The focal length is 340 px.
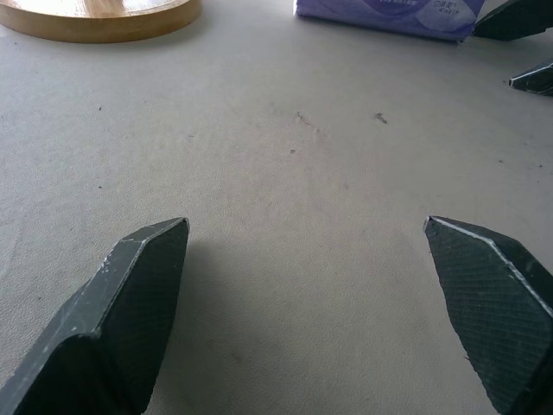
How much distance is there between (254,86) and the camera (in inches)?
6.81

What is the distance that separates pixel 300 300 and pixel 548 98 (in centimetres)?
21.1

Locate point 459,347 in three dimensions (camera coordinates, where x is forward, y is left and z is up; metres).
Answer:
(0.090, -0.049, -0.036)

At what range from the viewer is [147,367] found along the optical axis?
0.226 feet

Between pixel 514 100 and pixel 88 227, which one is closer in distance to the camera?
pixel 88 227

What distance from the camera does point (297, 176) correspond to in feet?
0.425

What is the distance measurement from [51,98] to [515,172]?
8.14 inches

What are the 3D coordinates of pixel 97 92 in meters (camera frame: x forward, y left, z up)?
(0.156, 0.083, 0.055)

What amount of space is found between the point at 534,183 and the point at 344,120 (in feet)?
0.279

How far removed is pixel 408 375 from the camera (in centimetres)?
8.4

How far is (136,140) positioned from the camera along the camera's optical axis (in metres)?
0.134

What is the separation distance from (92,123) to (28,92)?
42 mm

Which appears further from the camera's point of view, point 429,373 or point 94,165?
point 94,165

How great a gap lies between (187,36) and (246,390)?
0.674ft

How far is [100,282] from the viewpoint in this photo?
0.063 meters

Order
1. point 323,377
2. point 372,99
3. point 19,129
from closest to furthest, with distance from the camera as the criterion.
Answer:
point 323,377 → point 19,129 → point 372,99

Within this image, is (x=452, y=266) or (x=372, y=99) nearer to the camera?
(x=452, y=266)

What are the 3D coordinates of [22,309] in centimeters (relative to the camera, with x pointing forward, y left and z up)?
(8.5, 6.4, -2.5)

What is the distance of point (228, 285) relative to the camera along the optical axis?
97 mm

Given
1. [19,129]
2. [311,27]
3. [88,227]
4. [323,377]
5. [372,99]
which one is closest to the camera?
[323,377]

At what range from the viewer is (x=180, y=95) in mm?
161

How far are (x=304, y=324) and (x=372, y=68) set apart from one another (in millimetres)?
172

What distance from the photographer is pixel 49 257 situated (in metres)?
0.096
